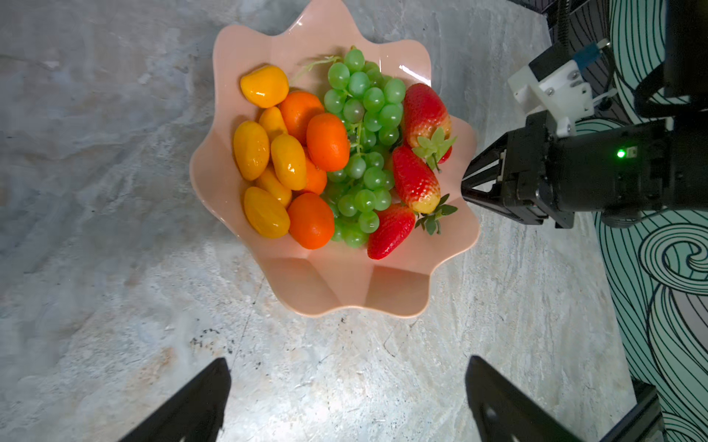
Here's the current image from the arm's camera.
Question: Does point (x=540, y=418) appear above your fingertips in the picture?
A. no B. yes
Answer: A

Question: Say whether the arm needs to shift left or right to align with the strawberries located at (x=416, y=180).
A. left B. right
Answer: B

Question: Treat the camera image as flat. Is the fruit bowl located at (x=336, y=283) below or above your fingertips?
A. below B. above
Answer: B

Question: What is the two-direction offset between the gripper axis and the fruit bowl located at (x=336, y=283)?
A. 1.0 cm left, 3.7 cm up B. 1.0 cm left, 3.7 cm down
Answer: B

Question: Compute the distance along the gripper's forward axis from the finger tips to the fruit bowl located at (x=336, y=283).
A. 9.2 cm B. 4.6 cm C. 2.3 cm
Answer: A

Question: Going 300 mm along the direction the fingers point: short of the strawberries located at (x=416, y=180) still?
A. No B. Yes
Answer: A

